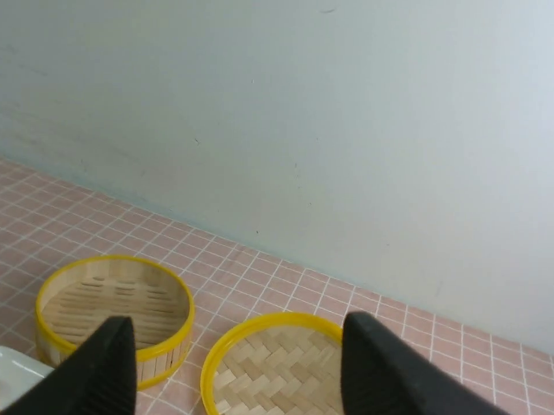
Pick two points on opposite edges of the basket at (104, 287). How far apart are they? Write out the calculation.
Actual span ~ 22.7 cm
Edge pixels: (37, 297), (190, 337)
Apparent span = sqrt((190 - 37)**2 + (337 - 297)**2) = 158 px
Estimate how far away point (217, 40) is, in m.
0.89
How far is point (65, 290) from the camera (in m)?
0.81
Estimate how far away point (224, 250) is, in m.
1.03
